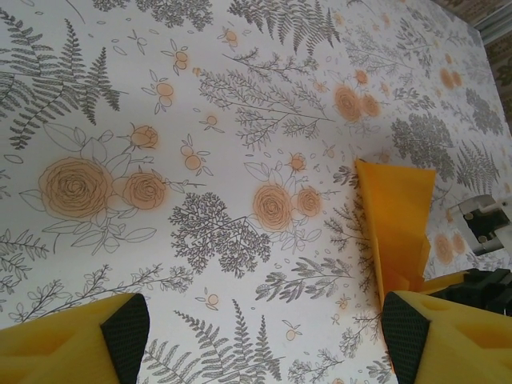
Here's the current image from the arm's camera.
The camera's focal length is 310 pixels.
Prompt: Looking at this photo, what's the depth of the plane at (397, 225)? Measure in m. Digits only.
Response: 0.324

